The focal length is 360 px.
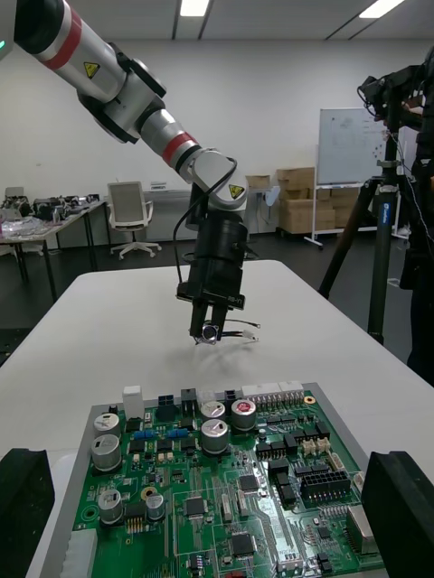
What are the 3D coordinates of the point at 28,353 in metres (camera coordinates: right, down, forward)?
(-0.361, 0.125, 0.696)

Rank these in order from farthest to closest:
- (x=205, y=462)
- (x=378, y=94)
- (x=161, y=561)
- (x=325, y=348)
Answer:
(x=378, y=94), (x=325, y=348), (x=205, y=462), (x=161, y=561)

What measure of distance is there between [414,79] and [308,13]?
404.8 centimetres

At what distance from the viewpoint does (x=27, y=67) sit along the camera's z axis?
4195 millimetres

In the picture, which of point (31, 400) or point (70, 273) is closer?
point (31, 400)

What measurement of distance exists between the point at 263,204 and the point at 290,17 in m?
2.216

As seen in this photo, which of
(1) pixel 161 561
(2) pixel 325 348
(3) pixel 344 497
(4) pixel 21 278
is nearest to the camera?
(1) pixel 161 561

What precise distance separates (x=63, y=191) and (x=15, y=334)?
118.27 inches

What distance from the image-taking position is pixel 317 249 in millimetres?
4572

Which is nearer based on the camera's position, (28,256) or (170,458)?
(170,458)

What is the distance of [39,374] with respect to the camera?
0.619 meters

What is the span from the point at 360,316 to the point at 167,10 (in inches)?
144.75

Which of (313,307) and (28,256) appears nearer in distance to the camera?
(313,307)

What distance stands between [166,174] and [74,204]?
141.9 cm

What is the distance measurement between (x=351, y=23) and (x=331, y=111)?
1.143 metres

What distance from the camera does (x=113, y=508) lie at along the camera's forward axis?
188 millimetres

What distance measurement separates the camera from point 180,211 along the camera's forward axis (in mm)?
4878

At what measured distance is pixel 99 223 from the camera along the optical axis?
4.819m

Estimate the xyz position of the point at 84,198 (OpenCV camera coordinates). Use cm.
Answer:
(-154.3, -111.4, 429.1)

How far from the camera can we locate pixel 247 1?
3644 mm

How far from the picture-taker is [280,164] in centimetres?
487.6

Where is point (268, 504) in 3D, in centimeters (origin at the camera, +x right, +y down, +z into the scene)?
(3.2, 12.1, 19.9)

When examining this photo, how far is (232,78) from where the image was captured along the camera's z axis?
4.486 meters
